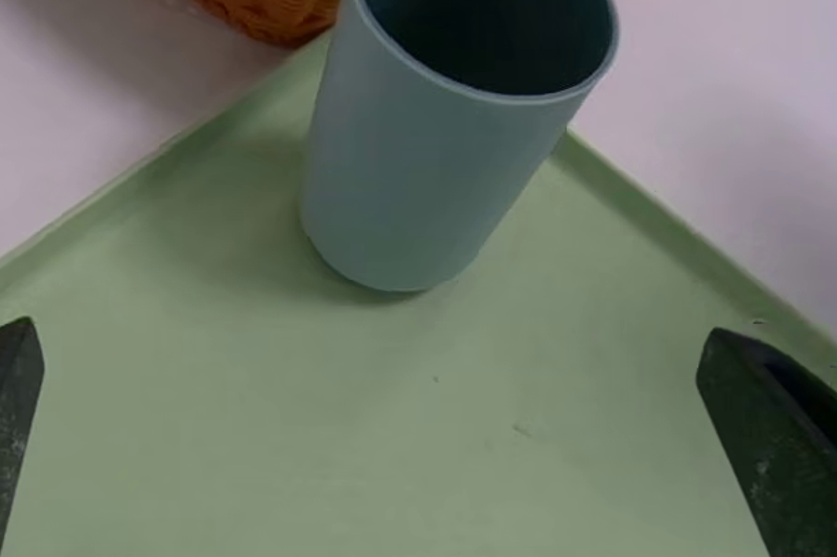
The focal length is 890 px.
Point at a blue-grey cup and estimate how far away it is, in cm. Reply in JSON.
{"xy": [471, 51], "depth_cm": 27.6}
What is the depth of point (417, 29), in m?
0.275
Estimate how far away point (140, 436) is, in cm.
27.2
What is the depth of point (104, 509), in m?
0.260
